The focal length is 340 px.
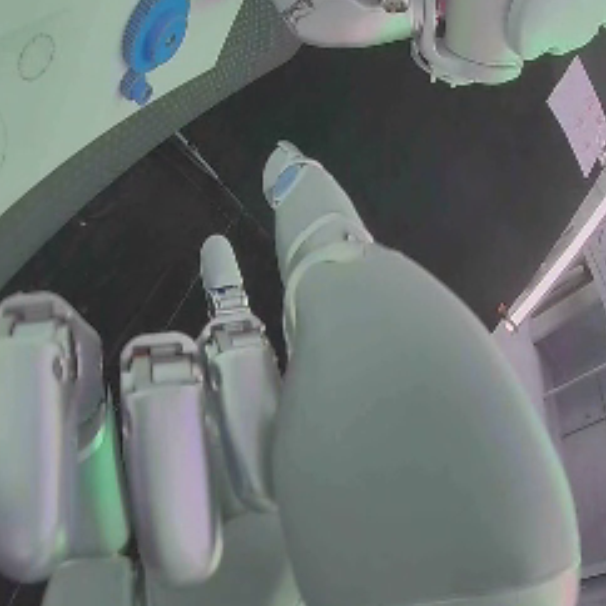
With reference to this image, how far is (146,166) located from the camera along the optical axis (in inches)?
31.52

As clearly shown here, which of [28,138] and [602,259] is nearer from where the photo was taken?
[28,138]

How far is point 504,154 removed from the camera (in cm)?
94.3

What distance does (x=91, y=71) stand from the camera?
18.1cm

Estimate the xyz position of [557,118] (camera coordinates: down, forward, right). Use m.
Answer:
(-0.513, 0.892, 0.870)

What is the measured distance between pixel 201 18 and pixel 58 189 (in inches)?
6.95

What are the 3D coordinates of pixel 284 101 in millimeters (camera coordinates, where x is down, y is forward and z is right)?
(-477, 929, -59)

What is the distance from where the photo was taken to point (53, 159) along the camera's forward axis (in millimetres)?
200

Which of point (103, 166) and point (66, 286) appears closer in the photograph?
point (103, 166)

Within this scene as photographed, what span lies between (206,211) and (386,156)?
1.797ft

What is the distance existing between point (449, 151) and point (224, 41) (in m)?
0.83

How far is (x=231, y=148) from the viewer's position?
3.117 ft

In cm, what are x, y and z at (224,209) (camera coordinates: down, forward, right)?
(-21.4, 93.1, -22.5)

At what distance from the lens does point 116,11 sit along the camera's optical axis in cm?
16.4

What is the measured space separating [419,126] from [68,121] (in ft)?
3.17

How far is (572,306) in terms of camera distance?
2299 millimetres

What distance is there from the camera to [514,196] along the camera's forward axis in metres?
0.98

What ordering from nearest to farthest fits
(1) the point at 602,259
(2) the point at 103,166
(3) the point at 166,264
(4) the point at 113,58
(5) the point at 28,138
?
(5) the point at 28,138 → (4) the point at 113,58 → (2) the point at 103,166 → (3) the point at 166,264 → (1) the point at 602,259

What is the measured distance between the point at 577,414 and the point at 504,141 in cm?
233.7

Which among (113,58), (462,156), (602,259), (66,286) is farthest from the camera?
(602,259)

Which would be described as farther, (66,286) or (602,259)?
(602,259)

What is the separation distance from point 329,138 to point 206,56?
2.222 ft

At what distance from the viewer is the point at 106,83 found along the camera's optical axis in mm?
206
